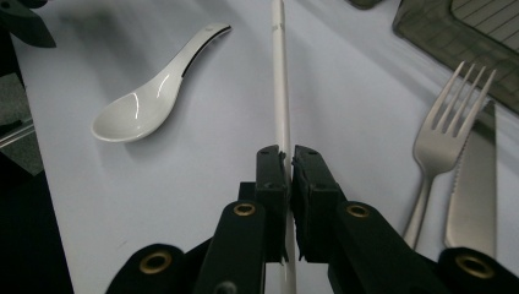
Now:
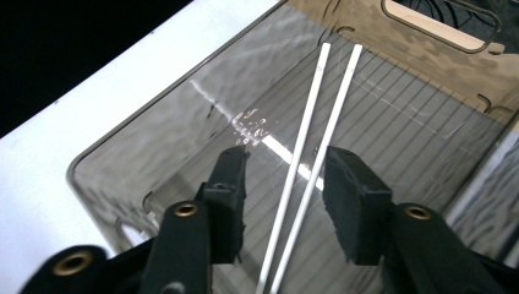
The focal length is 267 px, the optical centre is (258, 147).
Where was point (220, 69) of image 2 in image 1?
out of view
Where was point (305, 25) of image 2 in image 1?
out of view
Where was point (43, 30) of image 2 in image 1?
out of view
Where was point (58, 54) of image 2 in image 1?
out of view
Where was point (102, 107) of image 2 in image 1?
out of view
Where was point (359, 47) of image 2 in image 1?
out of view
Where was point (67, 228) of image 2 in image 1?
out of view
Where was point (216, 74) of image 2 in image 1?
out of view
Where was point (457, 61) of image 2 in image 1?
out of view
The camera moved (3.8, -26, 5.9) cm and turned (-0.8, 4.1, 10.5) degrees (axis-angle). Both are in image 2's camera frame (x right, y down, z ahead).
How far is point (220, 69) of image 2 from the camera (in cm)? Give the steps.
In image 1: out of view, so can't triangulate
Estimated depth ≈ 18.4 cm
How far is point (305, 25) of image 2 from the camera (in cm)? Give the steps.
In image 1: out of view, so can't triangulate
Estimated depth ≈ 22.7 cm
